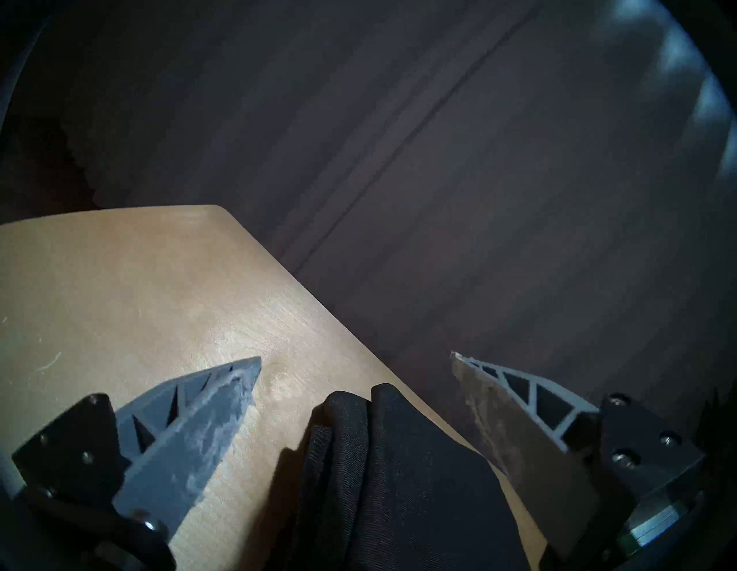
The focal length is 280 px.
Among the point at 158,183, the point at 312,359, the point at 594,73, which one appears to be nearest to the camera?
the point at 312,359

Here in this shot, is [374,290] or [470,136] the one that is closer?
[470,136]

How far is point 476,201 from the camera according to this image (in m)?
0.831

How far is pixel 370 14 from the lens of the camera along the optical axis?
28.94 inches

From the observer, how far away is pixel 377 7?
724 mm

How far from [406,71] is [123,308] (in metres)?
0.925

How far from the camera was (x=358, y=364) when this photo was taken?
15.85 inches

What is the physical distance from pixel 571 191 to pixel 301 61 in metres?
0.931

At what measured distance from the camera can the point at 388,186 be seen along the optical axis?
2.864ft

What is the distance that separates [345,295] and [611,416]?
955mm

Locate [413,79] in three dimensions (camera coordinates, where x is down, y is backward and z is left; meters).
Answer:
(-0.612, -0.773, -0.150)

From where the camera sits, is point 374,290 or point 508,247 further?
point 374,290

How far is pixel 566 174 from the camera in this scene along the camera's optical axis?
0.752 m

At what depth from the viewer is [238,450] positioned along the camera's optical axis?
0.203 metres

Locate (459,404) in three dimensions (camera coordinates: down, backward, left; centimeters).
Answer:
(45.1, -100.9, -36.0)

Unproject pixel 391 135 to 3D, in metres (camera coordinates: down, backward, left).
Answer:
(-0.453, -0.831, -0.085)

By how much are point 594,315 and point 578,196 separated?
0.382 metres

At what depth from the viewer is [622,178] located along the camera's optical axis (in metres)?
0.709

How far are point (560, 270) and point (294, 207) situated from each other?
889 mm

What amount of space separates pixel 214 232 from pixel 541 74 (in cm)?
96.9

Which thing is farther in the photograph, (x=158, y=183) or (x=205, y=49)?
(x=158, y=183)

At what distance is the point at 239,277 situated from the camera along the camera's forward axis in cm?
35.4

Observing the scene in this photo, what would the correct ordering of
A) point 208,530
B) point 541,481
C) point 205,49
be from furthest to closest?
1. point 205,49
2. point 208,530
3. point 541,481
